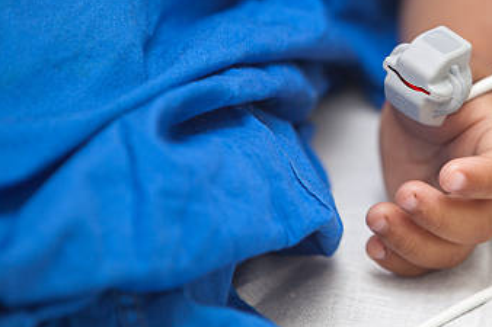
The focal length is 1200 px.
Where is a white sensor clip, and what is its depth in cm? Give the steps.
Position in the image: (430, 76)
Edges: (406, 115), (453, 32)
Size in the image = sqrt((453 - 406)^2 + (115 - 32)^2) = 95 px
Actual size ≈ 2.5 cm
Distance from the camera = focal length * actual size / size in the image = 1200 * 2.5 / 95 = 31.6 cm
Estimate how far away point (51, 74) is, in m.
0.304
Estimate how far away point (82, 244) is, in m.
0.273
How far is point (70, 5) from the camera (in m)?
0.316
